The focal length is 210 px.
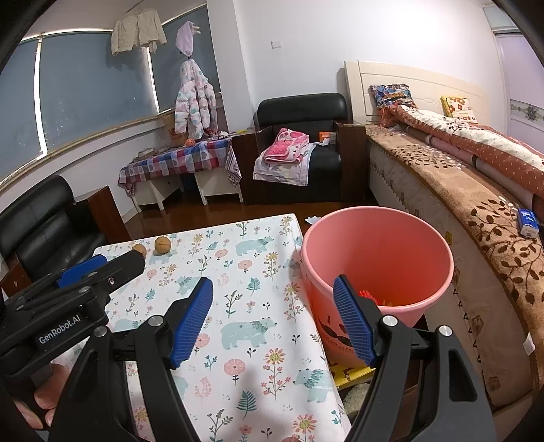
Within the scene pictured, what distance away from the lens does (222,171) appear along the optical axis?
5.152 ft

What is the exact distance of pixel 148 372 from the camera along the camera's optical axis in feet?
0.15

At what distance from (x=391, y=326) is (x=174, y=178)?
233.6cm

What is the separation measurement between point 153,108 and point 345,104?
2204 mm

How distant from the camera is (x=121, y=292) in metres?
0.29

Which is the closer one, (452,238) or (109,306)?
(109,306)

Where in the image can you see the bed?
[476, 211]

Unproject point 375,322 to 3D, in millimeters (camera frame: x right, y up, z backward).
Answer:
(43, -41, -74)

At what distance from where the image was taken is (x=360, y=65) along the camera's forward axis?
52.66 inches

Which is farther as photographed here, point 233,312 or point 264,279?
point 264,279

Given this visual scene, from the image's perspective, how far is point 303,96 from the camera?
163.6 cm

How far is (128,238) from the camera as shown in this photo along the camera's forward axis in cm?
109.1

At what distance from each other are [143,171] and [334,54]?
211.3 centimetres

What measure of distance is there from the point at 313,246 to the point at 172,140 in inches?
76.61

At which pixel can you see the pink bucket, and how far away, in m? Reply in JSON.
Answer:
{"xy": [377, 245], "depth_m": 0.358}

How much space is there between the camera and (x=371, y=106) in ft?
4.93

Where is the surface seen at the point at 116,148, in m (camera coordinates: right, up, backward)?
(-1.585, 0.772, -1.584)

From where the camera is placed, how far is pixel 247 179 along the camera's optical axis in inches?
59.18

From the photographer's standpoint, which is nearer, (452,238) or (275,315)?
(275,315)
